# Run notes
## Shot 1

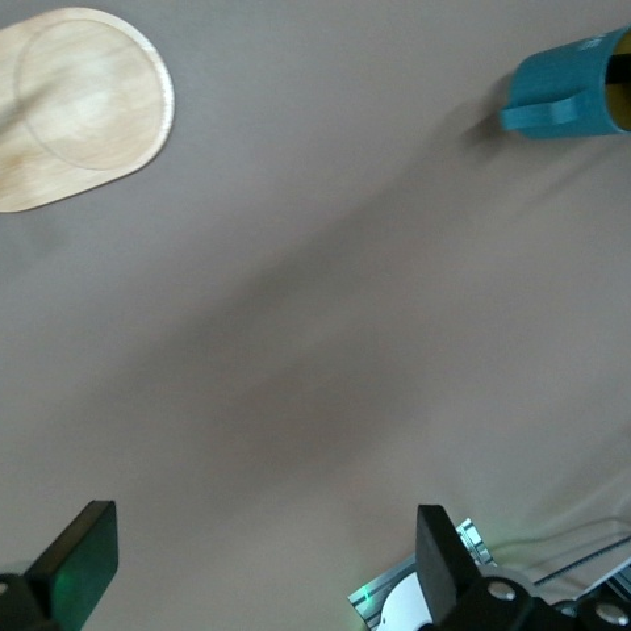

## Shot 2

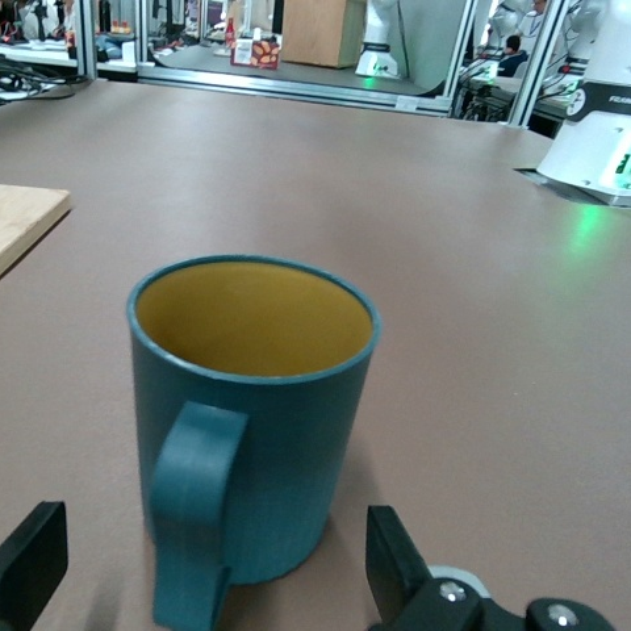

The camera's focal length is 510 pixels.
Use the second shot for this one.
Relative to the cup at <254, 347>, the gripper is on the left.
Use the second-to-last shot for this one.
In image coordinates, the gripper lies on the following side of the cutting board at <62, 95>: right.
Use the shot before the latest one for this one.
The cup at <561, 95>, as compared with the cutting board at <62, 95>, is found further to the right in the image.
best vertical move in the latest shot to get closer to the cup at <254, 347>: up
